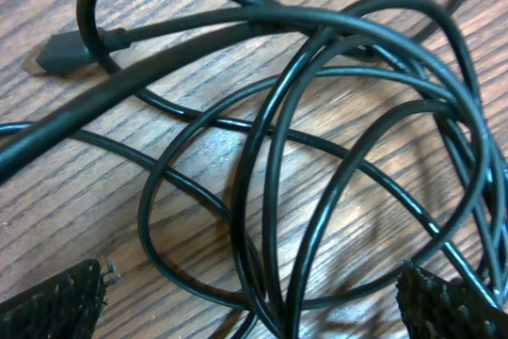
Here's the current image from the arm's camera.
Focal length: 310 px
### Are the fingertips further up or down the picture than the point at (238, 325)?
Up

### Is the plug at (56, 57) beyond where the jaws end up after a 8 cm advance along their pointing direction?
No

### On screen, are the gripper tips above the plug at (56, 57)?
No

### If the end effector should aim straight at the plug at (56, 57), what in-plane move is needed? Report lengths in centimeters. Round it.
Left: 7 cm; up: 6 cm

